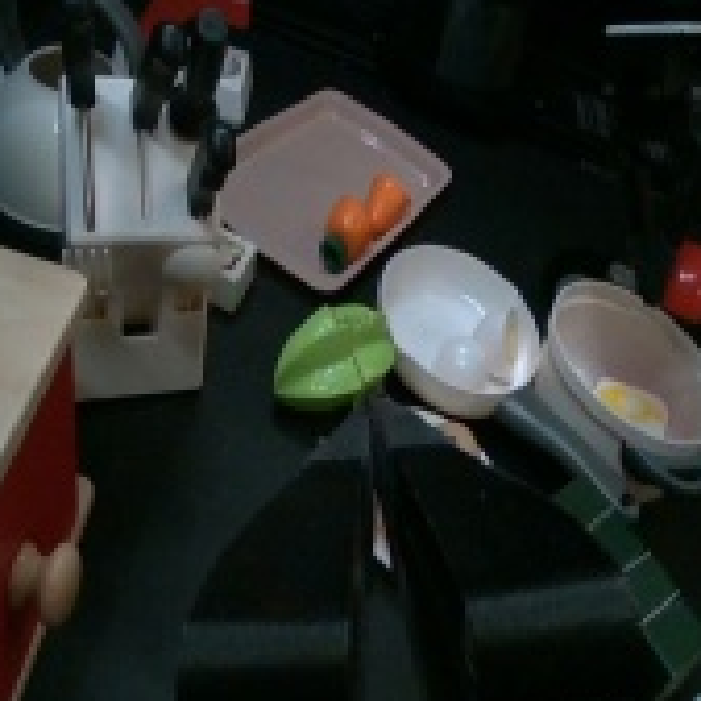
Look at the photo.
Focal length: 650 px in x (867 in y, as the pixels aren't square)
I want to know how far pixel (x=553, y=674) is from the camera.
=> 0.072 m
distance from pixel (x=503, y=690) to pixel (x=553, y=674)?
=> 0.006 m
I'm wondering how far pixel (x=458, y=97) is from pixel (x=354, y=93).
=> 0.110 m
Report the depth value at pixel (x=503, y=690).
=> 0.071 m
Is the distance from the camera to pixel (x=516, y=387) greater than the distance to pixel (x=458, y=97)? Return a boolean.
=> false
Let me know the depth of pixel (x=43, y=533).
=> 0.261 m
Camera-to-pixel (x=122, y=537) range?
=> 0.320 m
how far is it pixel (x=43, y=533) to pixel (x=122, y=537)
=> 0.061 m
